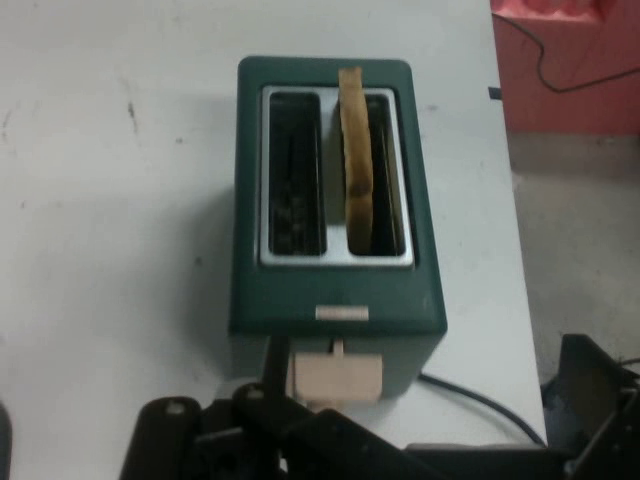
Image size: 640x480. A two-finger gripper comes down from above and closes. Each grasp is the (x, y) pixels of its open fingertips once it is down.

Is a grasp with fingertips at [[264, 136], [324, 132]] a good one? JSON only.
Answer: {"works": false, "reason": "finger_hits_object"}

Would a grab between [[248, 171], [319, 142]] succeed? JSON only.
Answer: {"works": false, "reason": "finger_hits_object"}

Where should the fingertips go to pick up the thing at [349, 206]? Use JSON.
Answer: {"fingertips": [[318, 144], [378, 142]]}

